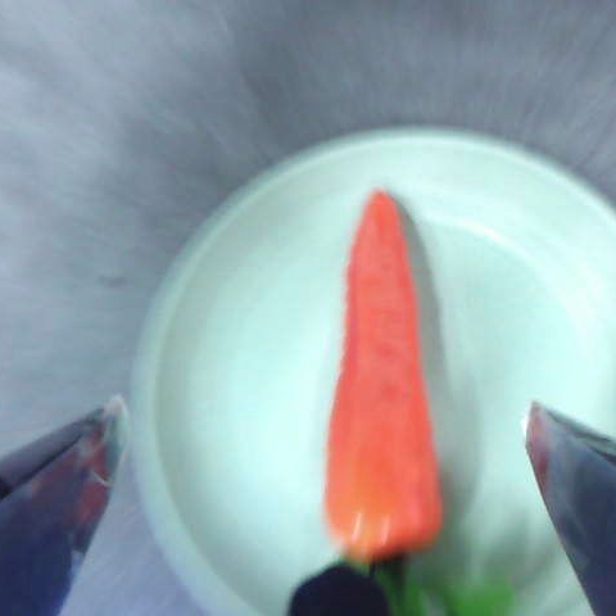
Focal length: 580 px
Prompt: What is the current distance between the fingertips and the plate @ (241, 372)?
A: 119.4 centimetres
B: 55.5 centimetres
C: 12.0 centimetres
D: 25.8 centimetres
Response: C

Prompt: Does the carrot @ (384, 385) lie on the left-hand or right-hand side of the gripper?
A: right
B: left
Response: A

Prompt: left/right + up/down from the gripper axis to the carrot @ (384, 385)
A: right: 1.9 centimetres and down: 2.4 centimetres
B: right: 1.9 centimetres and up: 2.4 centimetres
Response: A

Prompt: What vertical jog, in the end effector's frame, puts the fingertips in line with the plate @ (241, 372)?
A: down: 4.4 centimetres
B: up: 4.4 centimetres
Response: A

